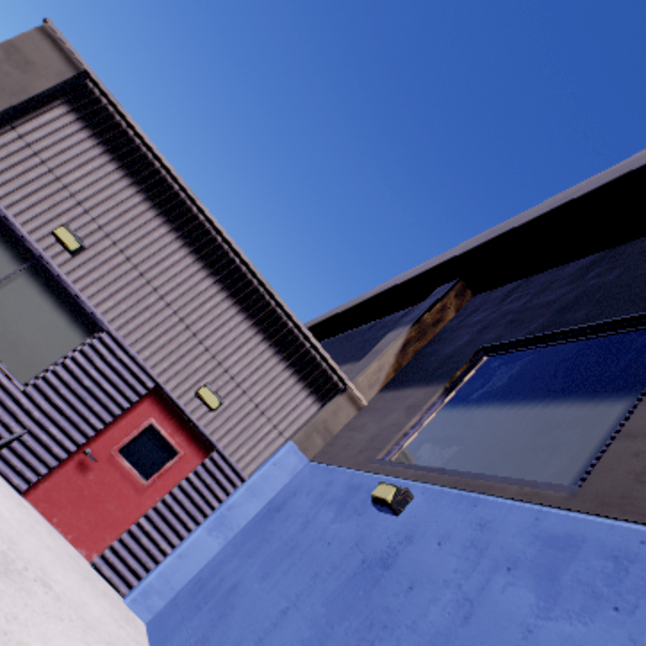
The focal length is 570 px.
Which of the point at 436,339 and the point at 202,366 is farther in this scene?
the point at 436,339

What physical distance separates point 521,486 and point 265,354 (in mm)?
6376

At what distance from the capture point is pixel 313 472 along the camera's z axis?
31.6 ft

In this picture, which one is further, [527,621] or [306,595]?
[306,595]

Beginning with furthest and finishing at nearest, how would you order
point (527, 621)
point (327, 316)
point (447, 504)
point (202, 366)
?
point (327, 316) → point (202, 366) → point (447, 504) → point (527, 621)

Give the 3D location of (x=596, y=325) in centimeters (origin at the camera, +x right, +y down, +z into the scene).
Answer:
(339, 3, 670)

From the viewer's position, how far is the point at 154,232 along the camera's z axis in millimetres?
10333

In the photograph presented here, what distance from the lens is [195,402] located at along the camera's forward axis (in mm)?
10092

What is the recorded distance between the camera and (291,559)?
7256 millimetres

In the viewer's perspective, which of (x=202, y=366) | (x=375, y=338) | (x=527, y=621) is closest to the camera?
(x=527, y=621)

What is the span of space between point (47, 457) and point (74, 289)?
8.72 feet

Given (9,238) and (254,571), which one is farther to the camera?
(9,238)

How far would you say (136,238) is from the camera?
33.5 ft

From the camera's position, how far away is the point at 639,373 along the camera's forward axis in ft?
17.6

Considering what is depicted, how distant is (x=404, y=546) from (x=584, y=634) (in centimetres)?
246

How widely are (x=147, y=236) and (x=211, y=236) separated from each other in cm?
108

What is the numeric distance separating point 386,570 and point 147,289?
6581 millimetres

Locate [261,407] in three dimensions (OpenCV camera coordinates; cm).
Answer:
(-105, 153, 1045)

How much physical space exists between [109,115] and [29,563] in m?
7.27

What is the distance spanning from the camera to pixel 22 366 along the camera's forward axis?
31.1 feet

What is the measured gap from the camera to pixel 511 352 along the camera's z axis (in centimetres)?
819

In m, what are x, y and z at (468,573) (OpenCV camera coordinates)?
(1.20, 2.04, 4.51)

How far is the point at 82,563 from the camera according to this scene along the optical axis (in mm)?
8984
